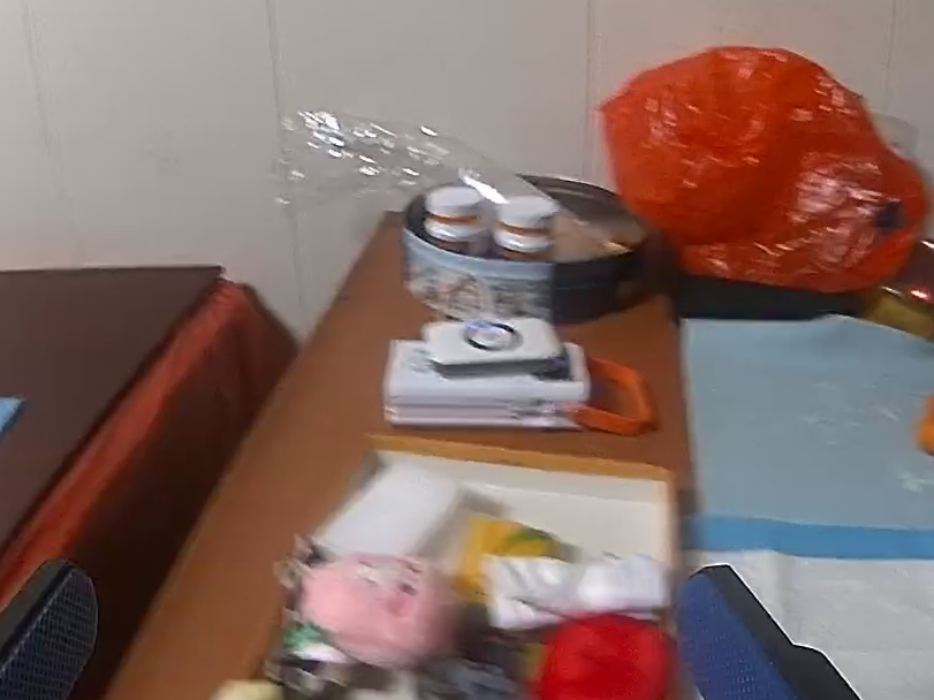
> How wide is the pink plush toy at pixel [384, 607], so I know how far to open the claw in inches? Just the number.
3.0
